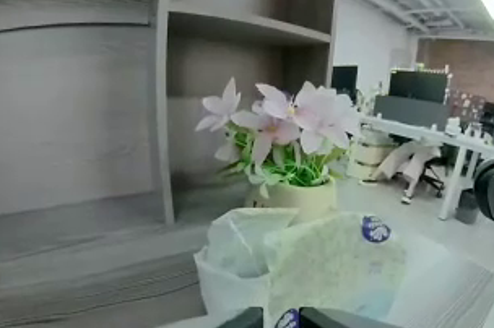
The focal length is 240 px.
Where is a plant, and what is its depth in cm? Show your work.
Location: (286, 140)
Endpoints: (275, 184), (279, 90)
Span in the image = sqrt((279 - 275)^2 + (184 - 90)^2) = 94 px
Actual span ≈ 9.3 cm
Distance from the camera = focal length * actual span / span in the image = 240 * 9.3 / 94 = 23.7 cm
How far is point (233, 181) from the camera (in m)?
0.484
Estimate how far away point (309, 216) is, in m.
0.300
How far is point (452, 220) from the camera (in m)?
1.995
